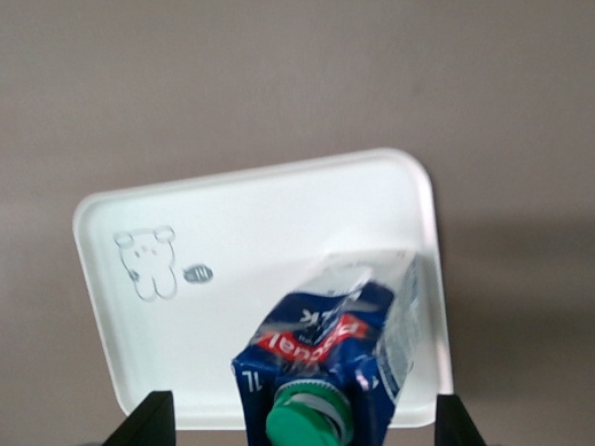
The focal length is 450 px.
jaw alignment to the milk located at <336, 355>: Right 1.0 cm and up 1.1 cm.
